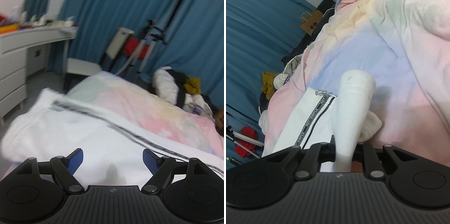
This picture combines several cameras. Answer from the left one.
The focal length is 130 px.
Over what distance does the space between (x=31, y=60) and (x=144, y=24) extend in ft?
5.164

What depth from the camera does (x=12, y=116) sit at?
1024mm

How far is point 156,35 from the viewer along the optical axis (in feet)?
3.706

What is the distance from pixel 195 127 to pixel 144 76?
1.120 m

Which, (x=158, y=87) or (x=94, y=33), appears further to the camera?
(x=94, y=33)

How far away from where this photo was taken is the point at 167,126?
0.574 metres

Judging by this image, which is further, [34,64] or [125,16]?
[34,64]

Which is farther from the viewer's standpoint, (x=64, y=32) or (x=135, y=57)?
(x=135, y=57)

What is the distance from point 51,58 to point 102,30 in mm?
925

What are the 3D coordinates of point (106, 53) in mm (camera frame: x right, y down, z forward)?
(-72, -737, 1500)

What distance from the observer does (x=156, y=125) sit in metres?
0.551

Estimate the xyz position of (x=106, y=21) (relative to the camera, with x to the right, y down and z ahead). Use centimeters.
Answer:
(-7.9, -121.6, 139.5)

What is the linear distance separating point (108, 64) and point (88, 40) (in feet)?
1.917

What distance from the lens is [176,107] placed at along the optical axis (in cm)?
77.1

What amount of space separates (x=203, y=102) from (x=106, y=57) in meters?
1.265

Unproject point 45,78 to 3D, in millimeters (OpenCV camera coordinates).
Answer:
(-990, -509, 1691)

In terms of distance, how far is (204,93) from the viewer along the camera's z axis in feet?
5.105

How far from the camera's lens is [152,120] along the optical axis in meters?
0.564

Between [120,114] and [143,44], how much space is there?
1.143 metres

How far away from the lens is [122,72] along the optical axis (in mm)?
1682

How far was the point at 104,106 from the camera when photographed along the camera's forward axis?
502mm
